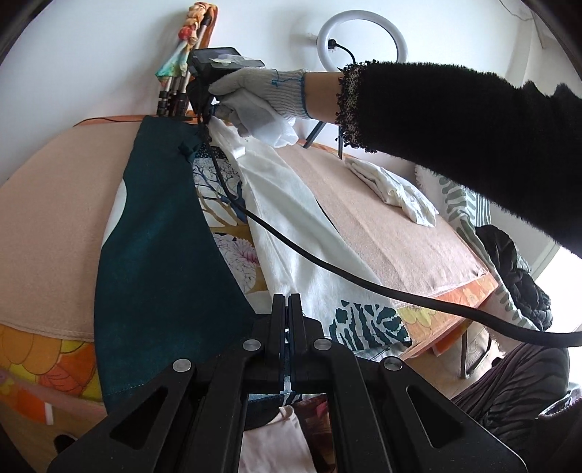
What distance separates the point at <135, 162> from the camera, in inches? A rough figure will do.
10 in
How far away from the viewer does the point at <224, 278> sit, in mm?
162 mm
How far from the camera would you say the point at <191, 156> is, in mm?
289 mm
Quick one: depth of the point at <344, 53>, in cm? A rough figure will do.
49 cm
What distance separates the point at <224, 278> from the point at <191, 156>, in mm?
216 mm
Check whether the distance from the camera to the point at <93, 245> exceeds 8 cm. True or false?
true
